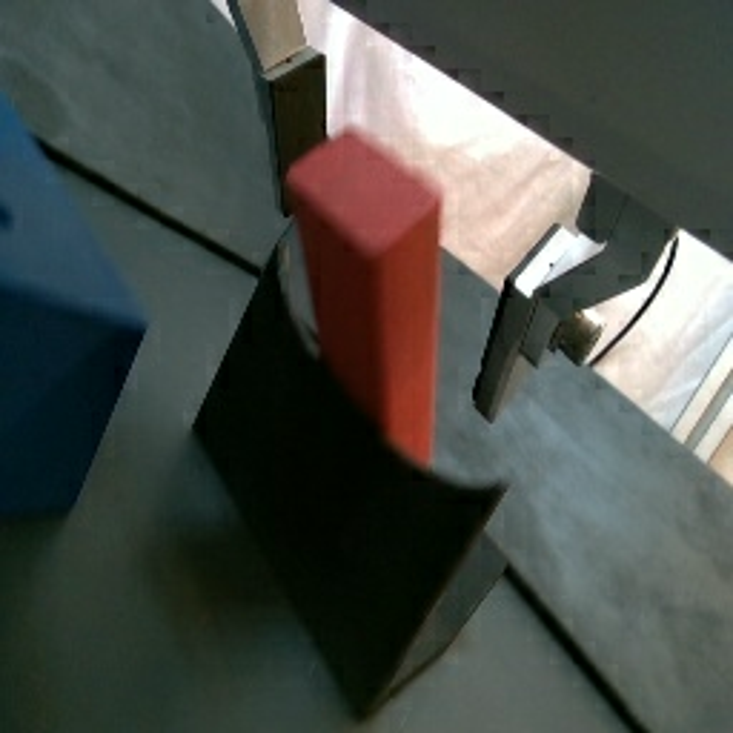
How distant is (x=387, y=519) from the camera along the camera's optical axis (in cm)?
14.9

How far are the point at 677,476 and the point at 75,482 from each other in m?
0.440

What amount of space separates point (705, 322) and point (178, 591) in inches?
22.52

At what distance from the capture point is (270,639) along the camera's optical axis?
0.474 ft

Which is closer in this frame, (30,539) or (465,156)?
(30,539)

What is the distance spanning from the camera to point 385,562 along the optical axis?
0.148 metres

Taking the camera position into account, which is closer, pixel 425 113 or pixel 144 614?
pixel 144 614

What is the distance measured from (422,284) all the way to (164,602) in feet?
0.332

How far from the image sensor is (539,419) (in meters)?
0.411

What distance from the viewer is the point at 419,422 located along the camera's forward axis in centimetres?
17.3

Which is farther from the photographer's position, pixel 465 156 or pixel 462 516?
pixel 465 156

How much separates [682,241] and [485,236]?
230 mm

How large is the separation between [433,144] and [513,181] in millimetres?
140

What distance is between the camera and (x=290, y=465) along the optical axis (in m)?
0.173

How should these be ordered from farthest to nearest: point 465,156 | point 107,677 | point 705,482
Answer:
point 465,156
point 705,482
point 107,677

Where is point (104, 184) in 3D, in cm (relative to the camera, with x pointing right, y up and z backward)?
(-21.2, 11.6, -37.1)

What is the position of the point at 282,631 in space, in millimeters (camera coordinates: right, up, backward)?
(-26, -66, -151)

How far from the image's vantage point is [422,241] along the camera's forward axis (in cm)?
12.0

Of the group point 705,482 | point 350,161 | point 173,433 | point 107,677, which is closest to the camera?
point 107,677

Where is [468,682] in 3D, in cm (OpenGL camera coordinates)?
(5.0, -10.7, -20.2)

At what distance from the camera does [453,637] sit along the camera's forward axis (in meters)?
0.208

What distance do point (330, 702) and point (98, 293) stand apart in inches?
4.50

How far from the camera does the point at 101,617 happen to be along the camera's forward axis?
11.3cm
